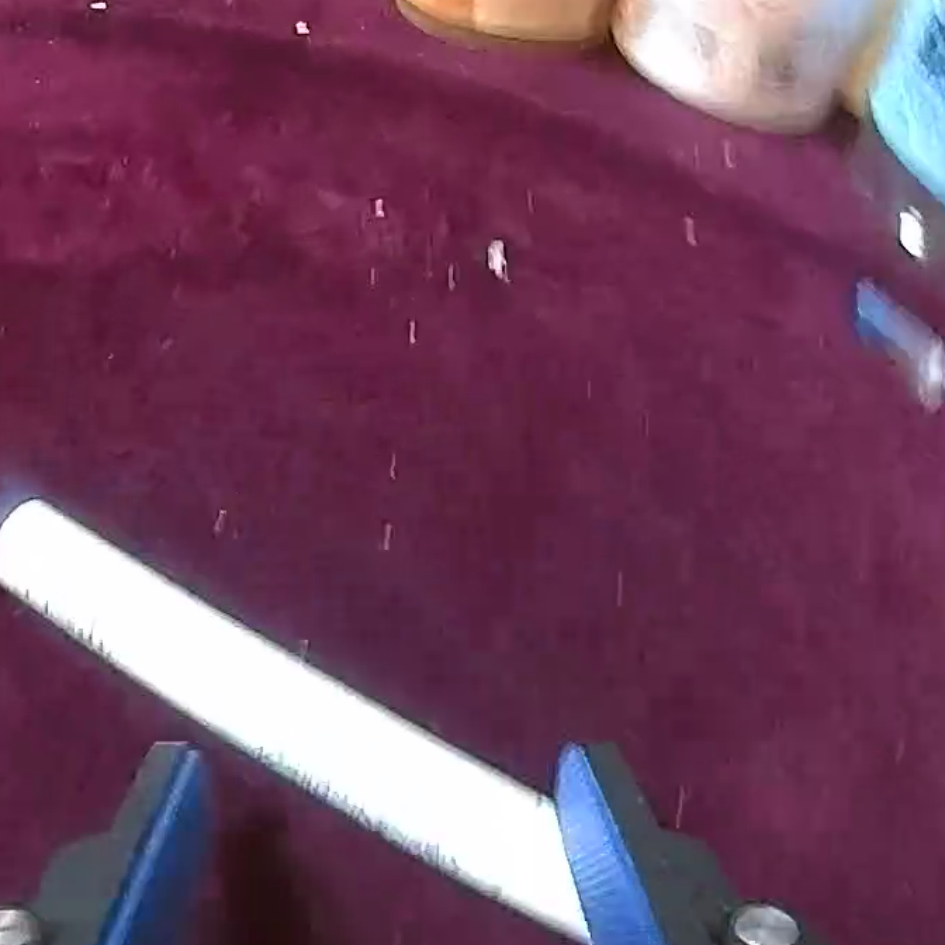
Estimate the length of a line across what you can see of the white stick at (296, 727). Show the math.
True span ≈ 1.7 cm
Endpoints: (272, 768), (327, 675)
Apparent span = sqrt((327 - 272)^2 + (768 - 675)^2) = 108 px
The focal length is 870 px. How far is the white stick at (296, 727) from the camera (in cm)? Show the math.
Distance from the camera = focal length * true span / apparent span = 870 * 1.7 / 108 = 13.7 cm
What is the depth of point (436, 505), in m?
0.163
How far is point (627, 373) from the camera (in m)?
0.184
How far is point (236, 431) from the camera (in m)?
0.168
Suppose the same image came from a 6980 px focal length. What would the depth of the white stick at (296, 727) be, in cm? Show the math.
Distance from the camera = focal length * true span / apparent span = 6980 * 1.7 / 108 = 109.9 cm
